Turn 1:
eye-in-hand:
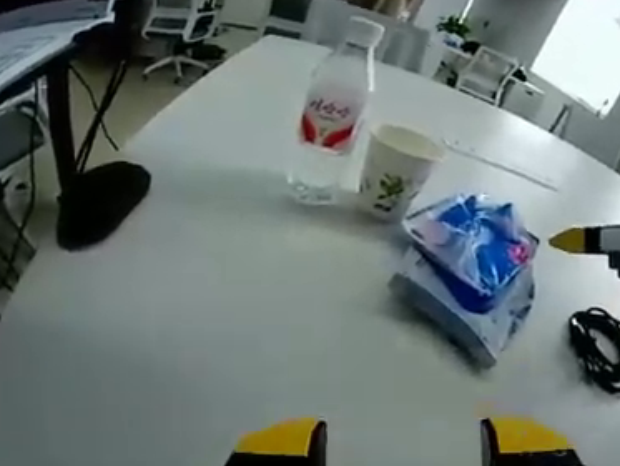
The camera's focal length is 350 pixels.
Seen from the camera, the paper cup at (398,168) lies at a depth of 0.30 m.
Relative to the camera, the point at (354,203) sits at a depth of 0.36 m.
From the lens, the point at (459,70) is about 2.94 m away.
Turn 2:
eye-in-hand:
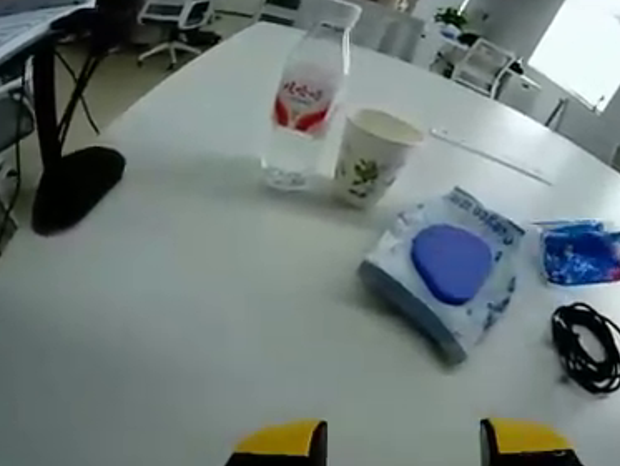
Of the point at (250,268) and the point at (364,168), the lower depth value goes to the point at (250,268).
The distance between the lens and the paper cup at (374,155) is 0.29 m.
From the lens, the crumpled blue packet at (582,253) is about 0.32 m away.
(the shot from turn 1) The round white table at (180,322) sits 0.21 m from the camera.
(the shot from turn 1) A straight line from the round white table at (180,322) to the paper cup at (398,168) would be 0.21 m long.
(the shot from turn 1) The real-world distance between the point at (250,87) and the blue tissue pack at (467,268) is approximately 0.47 m.
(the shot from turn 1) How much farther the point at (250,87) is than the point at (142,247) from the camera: 0.31 m.
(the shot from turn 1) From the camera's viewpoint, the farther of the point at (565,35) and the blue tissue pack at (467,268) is the point at (565,35).
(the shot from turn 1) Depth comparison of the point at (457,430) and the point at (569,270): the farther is the point at (569,270).
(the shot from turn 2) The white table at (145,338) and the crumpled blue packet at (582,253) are 0.44 m apart.
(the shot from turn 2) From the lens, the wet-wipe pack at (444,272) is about 0.28 m away.
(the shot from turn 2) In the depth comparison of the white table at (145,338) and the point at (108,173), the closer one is the white table at (145,338).
